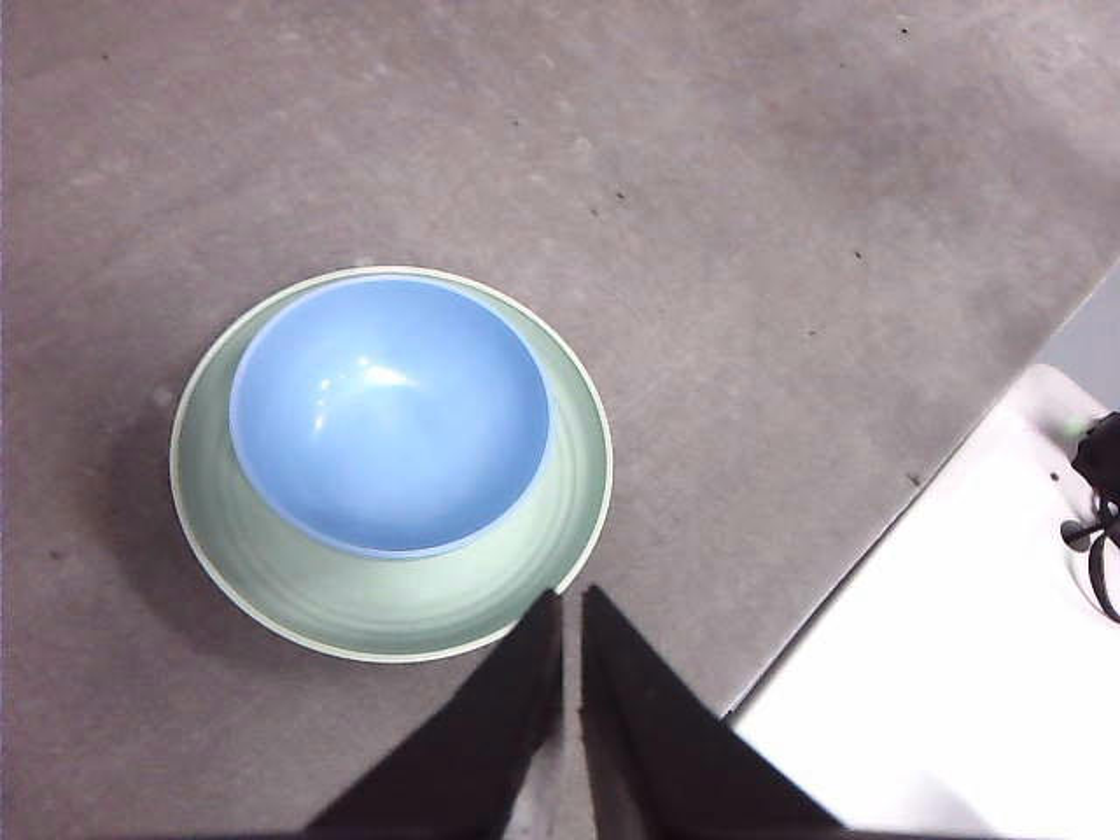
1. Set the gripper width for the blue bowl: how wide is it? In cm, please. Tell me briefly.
Probably around 13.0 cm.
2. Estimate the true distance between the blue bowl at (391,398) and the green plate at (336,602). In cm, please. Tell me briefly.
roughly 10.0 cm
